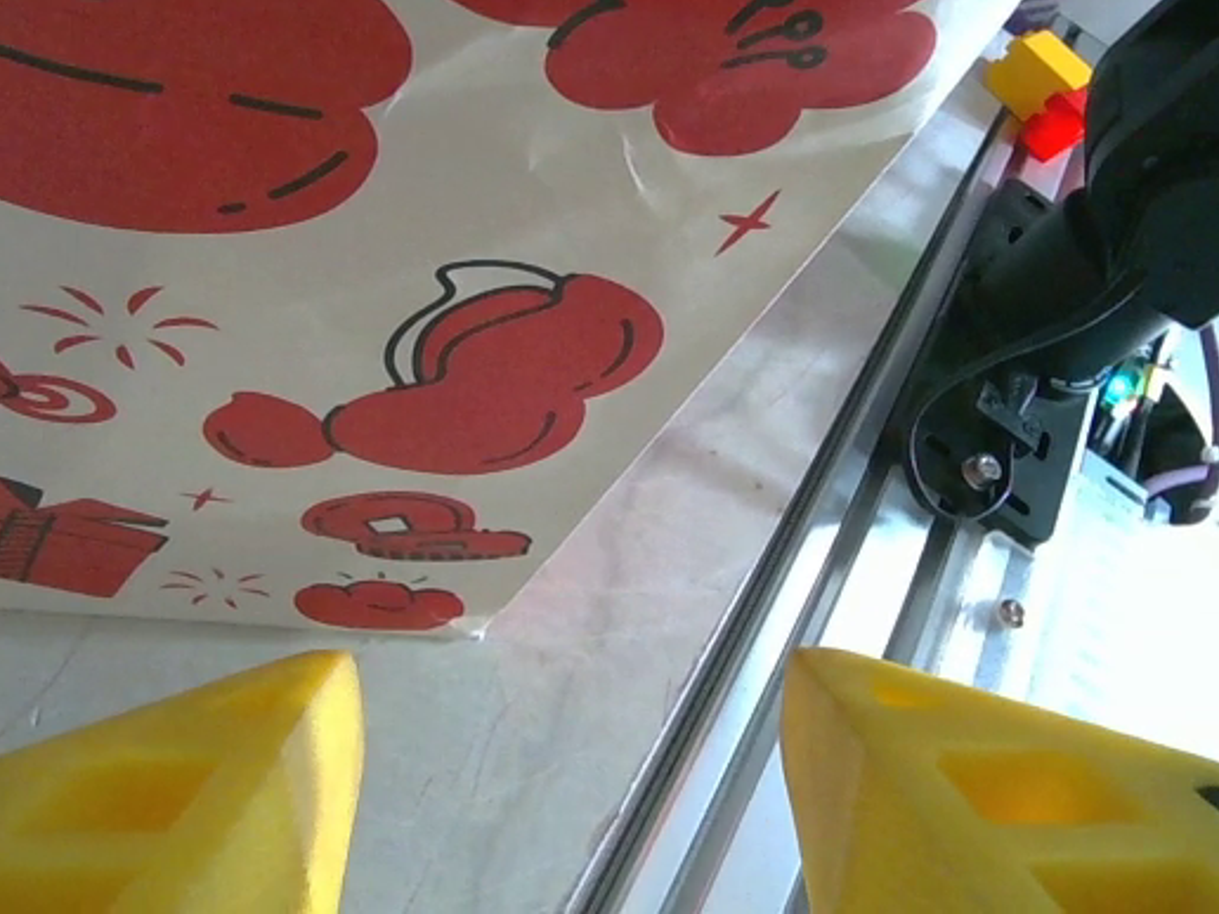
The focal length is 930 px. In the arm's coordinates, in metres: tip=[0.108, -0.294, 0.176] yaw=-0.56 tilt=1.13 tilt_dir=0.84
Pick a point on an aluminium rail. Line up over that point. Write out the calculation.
Aluminium rail: pixel (837, 560)
Going straight down, the gripper lands at: (334, 892)
Error right in the image ≈ 0.152 m
Error up in the image ≈ 0.101 m
Image right, in the arm's axes = (cos(yaw), sin(yaw)) = (cos(-0.56), sin(-0.56)) = (0.847, -0.531)
Image up, in the arm's axes = (-sin(yaw), cos(yaw)) = (0.531, 0.847)
Move = error right × image right + error up × image up = 0.152 × (0.847, -0.531) + 0.101 × (0.531, 0.847) = (0.182, 0.005) m
Target = tip + move = (0.108, -0.294) + (0.182, 0.005) = (0.290, -0.289) m
Length of the move = √(0.182² + 0.005²) = 0.182 m
Lined up already (within 0.02 m)? 0.182 ≥ 0.02, so no
